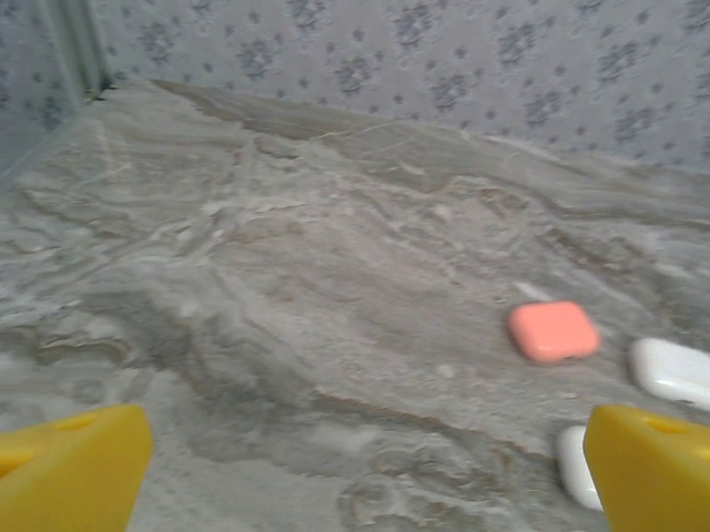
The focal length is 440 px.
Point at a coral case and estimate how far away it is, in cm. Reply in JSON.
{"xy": [553, 330], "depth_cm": 30.0}
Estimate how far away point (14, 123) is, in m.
0.44
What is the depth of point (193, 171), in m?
0.40
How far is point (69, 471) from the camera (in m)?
0.07
